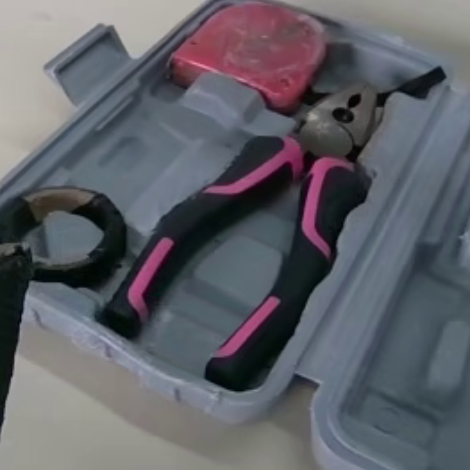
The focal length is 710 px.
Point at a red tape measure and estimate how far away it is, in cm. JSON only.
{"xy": [252, 47], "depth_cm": 31.2}
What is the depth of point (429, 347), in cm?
21.5
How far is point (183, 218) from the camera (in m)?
0.236
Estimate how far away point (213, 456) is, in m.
0.200
